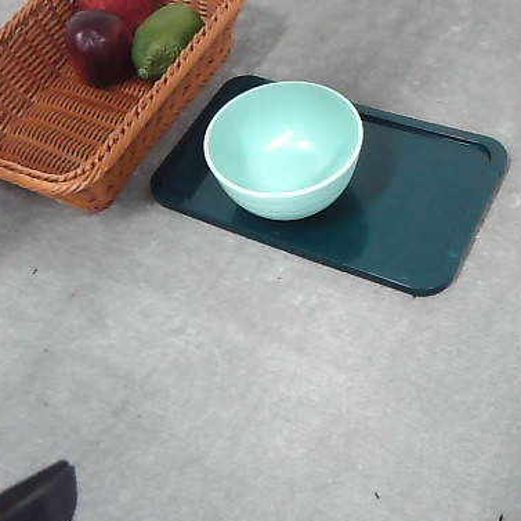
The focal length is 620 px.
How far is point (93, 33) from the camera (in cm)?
54.5
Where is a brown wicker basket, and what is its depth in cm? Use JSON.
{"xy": [14, 116], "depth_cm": 58.1}
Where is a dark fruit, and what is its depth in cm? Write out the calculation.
Location: (97, 35)
Edge pixels: (68, 49), (130, 47)
Size in the image = sqrt((130 - 68)^2 + (49 - 47)^2) = 62 px
Physical size: about 5.4 cm
Distance from the camera = focal length * physical size / size in the image = 620 * 5.4 / 62 = 54.0 cm
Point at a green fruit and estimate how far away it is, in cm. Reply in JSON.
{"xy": [165, 33], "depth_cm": 54.5}
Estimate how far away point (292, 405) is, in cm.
42.3
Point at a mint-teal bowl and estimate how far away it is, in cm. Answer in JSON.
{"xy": [282, 145], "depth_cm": 51.5}
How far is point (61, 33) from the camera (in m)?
0.600
